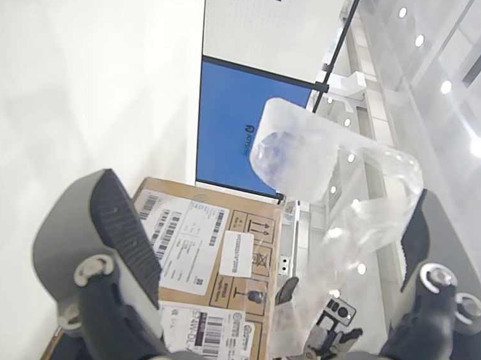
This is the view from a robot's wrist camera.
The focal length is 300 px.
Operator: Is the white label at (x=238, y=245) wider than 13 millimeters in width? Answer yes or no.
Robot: yes
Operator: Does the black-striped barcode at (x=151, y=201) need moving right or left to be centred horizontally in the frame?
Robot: right
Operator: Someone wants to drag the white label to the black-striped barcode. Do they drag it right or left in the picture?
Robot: left
